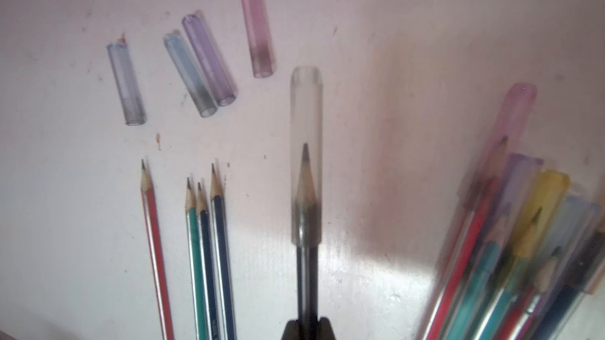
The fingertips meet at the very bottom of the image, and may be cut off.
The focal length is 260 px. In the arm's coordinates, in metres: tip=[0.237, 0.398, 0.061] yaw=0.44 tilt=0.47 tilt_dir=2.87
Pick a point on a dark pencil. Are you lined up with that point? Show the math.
Dark pencil: at (308, 276)
Where the gripper would land: (345, 273)
Error right in the image ≈ 0.000 m
Error up in the image ≈ 0.024 m
Image right, in the arm's axes = (cos(yaw), sin(yaw)) = (cos(0.44), sin(0.44)) = (0.905, 0.426)
Image up, in the arm's axes = (-sin(yaw), cos(yaw)) = (-0.426, 0.905)
Move = error right × image right + error up × image up = 0.000 × (0.905, 0.426) + 0.024 × (-0.426, 0.905) = (-0.010, 0.022) m
Target = tip + move = (0.237, 0.398) + (-0.010, 0.022) = (0.227, 0.420) m
Length of the move = √((-0.010)² + 0.022²) = 0.024 m
Lined up (within 0.02 m)? 0.024 ≥ 0.02, so no
